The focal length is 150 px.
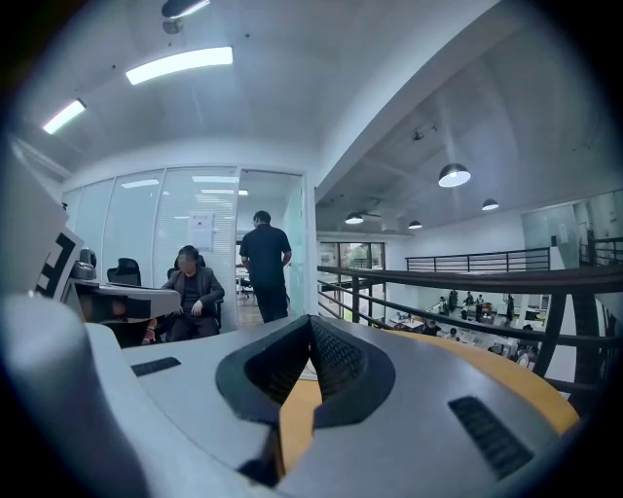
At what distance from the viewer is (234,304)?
156.5cm

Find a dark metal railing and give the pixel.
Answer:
(467, 279)

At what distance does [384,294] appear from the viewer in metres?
5.592

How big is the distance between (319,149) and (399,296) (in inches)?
249.69

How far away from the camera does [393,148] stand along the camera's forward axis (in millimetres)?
2420

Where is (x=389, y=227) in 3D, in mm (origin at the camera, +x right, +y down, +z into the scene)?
(2292, -620, 4041)

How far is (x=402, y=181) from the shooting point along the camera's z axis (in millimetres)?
3574

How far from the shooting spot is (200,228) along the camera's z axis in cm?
150.7

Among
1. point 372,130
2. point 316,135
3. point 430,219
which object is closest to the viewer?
point 372,130

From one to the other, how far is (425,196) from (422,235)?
1.635 metres

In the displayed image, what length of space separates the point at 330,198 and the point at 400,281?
4.213 m

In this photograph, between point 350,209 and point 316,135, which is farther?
point 350,209

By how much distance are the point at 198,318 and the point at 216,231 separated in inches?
38.59

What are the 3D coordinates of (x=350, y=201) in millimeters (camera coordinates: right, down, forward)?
(1330, -1586, 4843)

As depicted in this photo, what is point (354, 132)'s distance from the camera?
1078 mm

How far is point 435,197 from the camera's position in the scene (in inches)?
165.90

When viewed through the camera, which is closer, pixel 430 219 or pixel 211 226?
pixel 211 226

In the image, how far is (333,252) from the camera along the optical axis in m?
5.421
